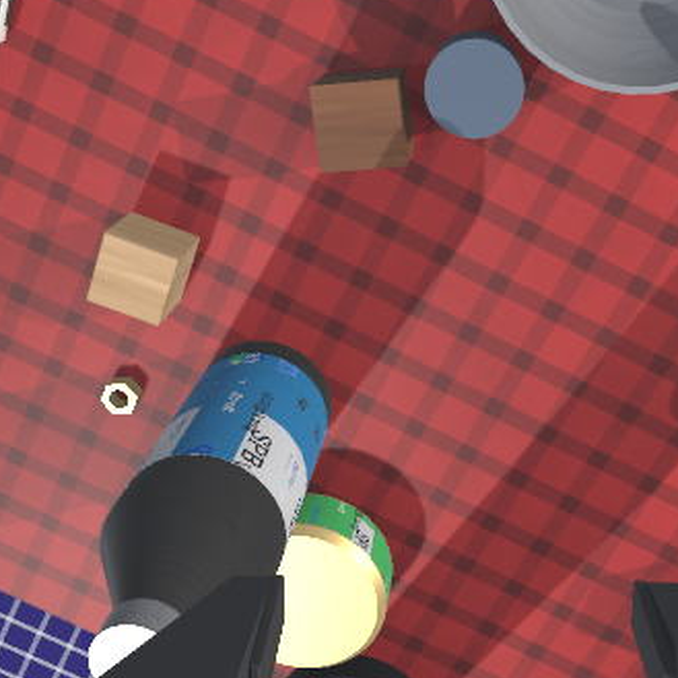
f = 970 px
Going 10 cm along the direction the fingers point: short of the cube located at x=361, y=120 still?
Yes.

With respect to the gripper, is the cylinder located at x=475, y=85 located on the left or on the right?
Right.

Does the nut located at x=116, y=402 lie closer than 50 cm to the tips of the claw?
Yes.

The can located at x=332, y=584: left or right of the hand?
Left.

Tell me the sideways offset of the cube located at x=361, y=120 relative to the end effector.
3.4 cm left.

How far left/right must the TCP travel to sit in line with the bottle located at x=213, y=493?
8.3 cm left.

